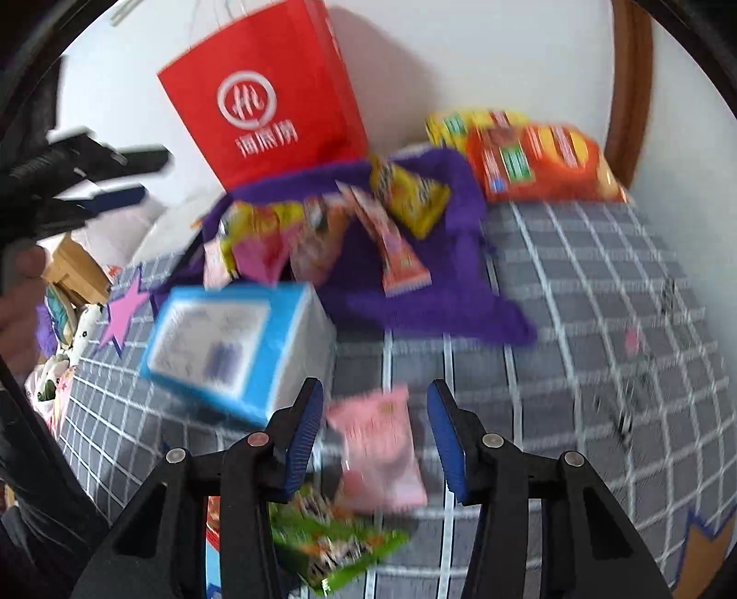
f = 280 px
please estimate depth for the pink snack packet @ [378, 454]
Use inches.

6.0 inches

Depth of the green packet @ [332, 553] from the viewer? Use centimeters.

10.5 centimeters

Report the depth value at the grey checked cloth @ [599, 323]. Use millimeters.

169 millimeters

